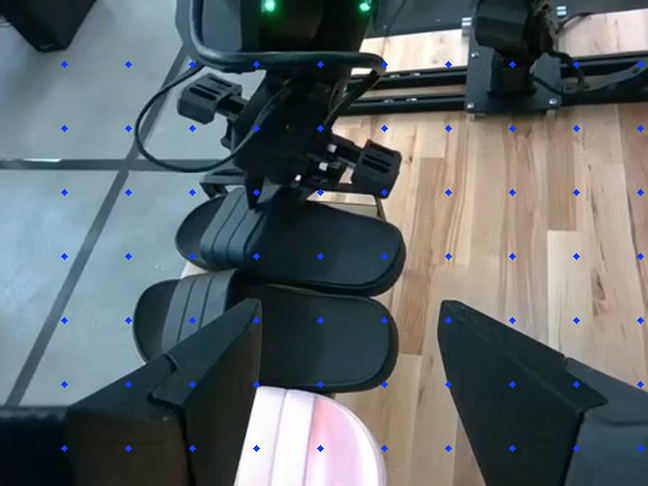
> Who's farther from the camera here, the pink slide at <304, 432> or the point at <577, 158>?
point at <577, 158>
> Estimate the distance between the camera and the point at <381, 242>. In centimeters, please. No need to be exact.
40
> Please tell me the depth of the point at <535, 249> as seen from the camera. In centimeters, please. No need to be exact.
54
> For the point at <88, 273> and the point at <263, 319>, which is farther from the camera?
point at <88, 273>
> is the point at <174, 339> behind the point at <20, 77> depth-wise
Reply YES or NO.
NO
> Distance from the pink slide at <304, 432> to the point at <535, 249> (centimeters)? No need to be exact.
38
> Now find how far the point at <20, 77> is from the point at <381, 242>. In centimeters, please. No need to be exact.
352
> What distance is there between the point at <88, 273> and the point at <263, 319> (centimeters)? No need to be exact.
183
